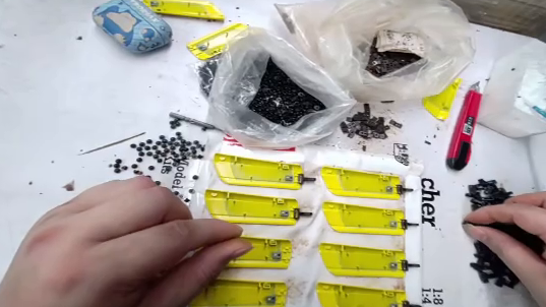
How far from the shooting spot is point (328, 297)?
0.26 meters

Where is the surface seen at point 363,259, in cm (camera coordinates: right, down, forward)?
(7.5, 11.6, 26.9)

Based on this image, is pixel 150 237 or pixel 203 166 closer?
pixel 150 237

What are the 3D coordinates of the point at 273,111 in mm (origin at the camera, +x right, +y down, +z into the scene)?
(0, -50, 288)

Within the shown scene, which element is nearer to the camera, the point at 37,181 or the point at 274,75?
the point at 37,181

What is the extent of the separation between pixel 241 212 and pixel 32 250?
139mm

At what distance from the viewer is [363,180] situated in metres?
0.29

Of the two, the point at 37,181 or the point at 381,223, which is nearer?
the point at 37,181

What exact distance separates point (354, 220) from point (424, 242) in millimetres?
72

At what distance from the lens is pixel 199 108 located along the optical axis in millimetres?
282

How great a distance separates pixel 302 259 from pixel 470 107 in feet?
0.89

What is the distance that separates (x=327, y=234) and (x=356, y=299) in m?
0.07

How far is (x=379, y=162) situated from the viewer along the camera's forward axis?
0.986 feet

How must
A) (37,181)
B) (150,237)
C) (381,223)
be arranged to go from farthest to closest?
(381,223) → (37,181) → (150,237)

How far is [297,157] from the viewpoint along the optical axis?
0.927 ft

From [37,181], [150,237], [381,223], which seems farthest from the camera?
[381,223]

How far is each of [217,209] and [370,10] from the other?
278 millimetres

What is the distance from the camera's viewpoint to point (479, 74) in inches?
14.49

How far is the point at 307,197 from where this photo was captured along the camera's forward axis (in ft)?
0.90

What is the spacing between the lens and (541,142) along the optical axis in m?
0.35

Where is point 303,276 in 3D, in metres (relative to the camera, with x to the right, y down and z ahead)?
(0.024, 0.127, 0.254)

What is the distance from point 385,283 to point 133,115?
11.01 inches

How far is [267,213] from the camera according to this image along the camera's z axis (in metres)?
0.26
